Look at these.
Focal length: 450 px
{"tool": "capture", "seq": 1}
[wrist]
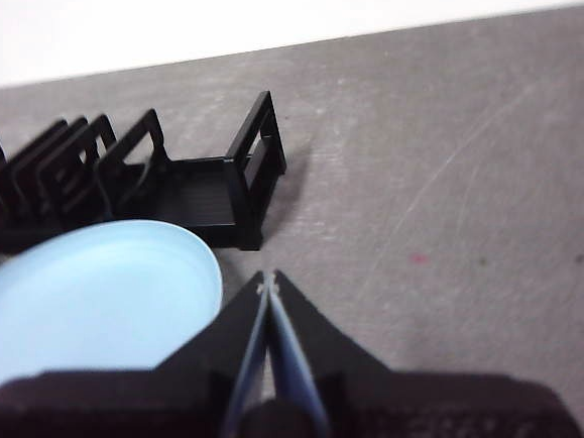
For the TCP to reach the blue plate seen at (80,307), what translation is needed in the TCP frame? 13.6 centimeters to the left, 12.3 centimeters down, 17.3 centimeters forward
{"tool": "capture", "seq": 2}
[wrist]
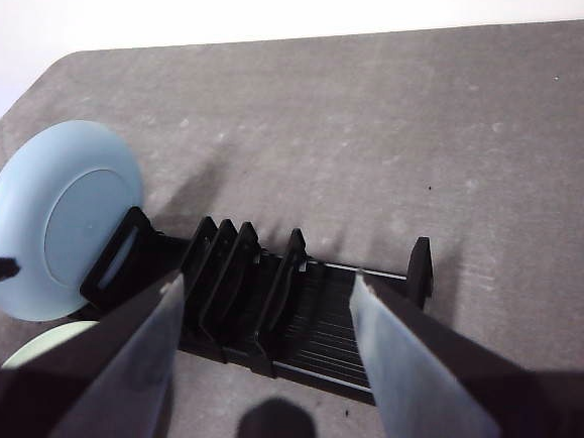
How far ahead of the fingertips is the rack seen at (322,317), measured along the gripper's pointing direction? 24.3 centimeters
